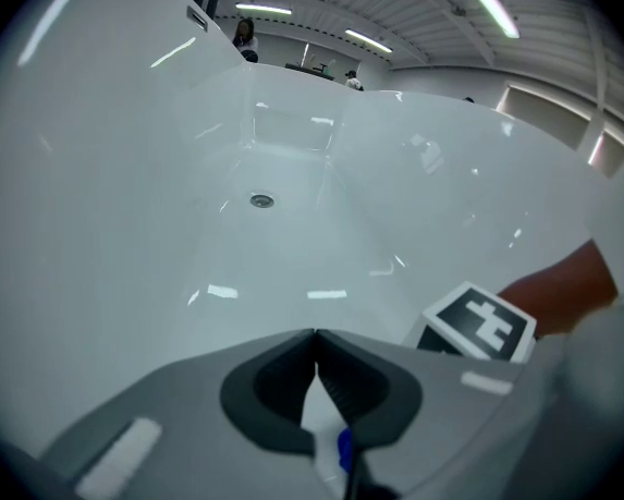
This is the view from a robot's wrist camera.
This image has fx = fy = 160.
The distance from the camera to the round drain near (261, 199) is 19.0 in.
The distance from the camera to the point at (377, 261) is 17.1 in.
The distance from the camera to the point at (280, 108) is 28.6 in.
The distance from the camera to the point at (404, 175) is 17.7 in.
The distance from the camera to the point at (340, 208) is 22.4 in.
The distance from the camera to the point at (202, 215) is 14.7 in.
